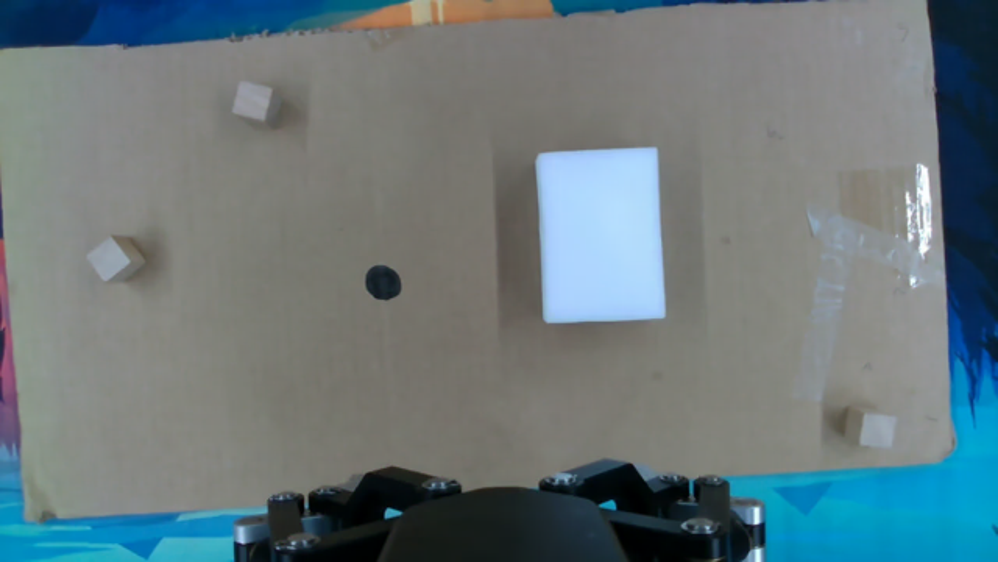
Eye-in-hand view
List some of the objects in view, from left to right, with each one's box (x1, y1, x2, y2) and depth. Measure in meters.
1. small wooden cube: [87, 236, 145, 281], 0.418 m
2. small wooden cube: [232, 81, 281, 126], 0.419 m
3. clear tape: [363, 28, 412, 50], 0.440 m
4. black round disc: [365, 265, 402, 300], 0.442 m
5. white rectangular block: [536, 148, 666, 323], 0.411 m
6. clear tape: [794, 164, 945, 403], 0.446 m
7. small wooden cube: [845, 407, 897, 448], 0.430 m

